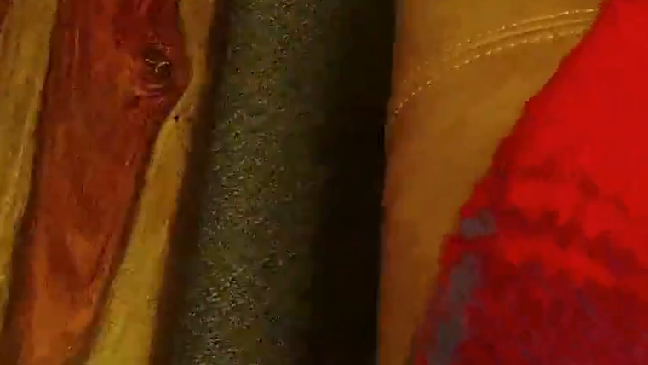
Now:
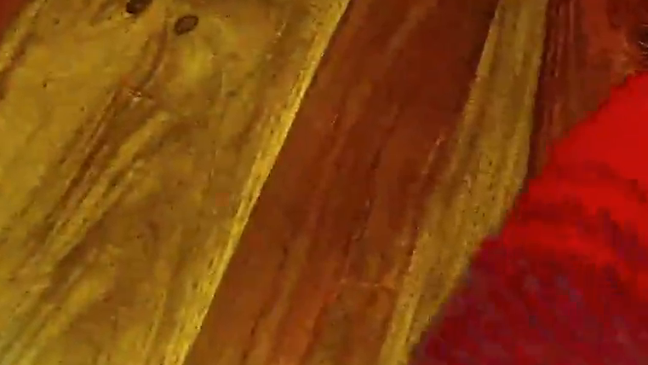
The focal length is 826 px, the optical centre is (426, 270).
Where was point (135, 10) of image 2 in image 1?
out of view
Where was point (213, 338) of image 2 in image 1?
out of view
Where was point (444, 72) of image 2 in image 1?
out of view
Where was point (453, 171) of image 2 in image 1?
out of view
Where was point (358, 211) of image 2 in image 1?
out of view
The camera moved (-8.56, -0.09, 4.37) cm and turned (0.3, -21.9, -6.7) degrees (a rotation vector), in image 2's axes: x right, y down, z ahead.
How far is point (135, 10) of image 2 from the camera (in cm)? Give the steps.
Same point in image 1: out of view, so can't triangulate
Depth by eye ≈ 50.8 cm
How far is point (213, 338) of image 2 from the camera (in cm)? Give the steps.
Same point in image 1: out of view, so can't triangulate
Depth by eye ≈ 40.1 cm
